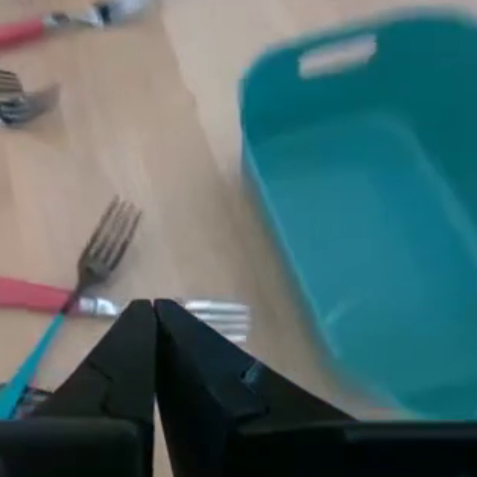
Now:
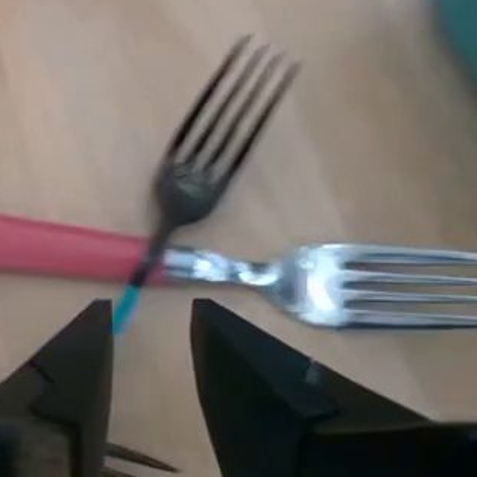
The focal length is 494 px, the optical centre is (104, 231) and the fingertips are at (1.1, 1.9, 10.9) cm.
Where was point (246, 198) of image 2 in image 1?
[129, 270]
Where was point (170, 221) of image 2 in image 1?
[83, 283]
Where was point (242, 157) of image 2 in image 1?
[122, 252]
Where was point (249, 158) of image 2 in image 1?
[126, 253]
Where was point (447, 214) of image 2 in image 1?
[240, 279]
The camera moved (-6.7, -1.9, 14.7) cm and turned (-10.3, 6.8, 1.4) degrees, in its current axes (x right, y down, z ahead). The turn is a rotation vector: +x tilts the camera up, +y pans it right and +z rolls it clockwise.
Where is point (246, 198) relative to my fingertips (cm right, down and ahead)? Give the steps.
In image 1: (129, 270)
Lens distortion: small
With the camera's turn undone = (129, 270) rotated by (10.3, -6.8, -1.4) degrees = (70, 181)
Disparity in x = 70 - 246 = -176 px
Pixels from centre = 70 - 104 = -34 px
Depth = (focal length * move right - pixels from centre * move ahead) / disparity = (494 * (-6.7) - (-34) * 14.7) / (-176) = (-3309.8 - (-499.8)) / (-176) = -2810 / (-176) = 16.0 cm
Right of the camera = (x - centre x) * depth / focal length = (246 - 104) * 16.0 / 494 = 4.6 cm
Down from the camera = (y - centre y) * depth / focal length = (198 - 231) * 16.0 / 494 = -1.1 cm
From the fingertips = (right, down, depth) - fingertips = (4.6, -1.1, 16.0) - (1.1, 1.9, 10.9) = (3.5, -3.0, 5.1) cm
Between the fingers? no
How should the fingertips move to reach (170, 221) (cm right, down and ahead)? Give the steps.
In image 1: (83, 283)
Lens distortion: small
With the camera's turn undone = (83, 283) rotated by (10.3, -6.8, -1.4) degrees = (24, 195)
Disparity in x = 24 - 170 = -146 px
Pixels from centre = 24 - 104 = -80 px
Depth = (focal length * move right - pixels from centre * move ahead) / disparity = (494 * (-6.7) - (-80) * 14.7) / (-146) = (-3309.8 - (-1176)) / (-146) = -2133.8 / (-146) = 14.6 cm
Right of the camera = (x - centre x) * depth / focal length = (170 - 104) * 14.6 / 494 = 2.0 cm
Down from the camera = (y - centre y) * depth / focal length = (221 - 231) * 14.6 / 494 = -0.3 cm
From the fingertips = (right, down, depth) - fingertips = (2.0, -0.3, 14.6) - (1.1, 1.9, 10.9) = (0.9, -2.2, 3.7) cm
Between the fingers? no
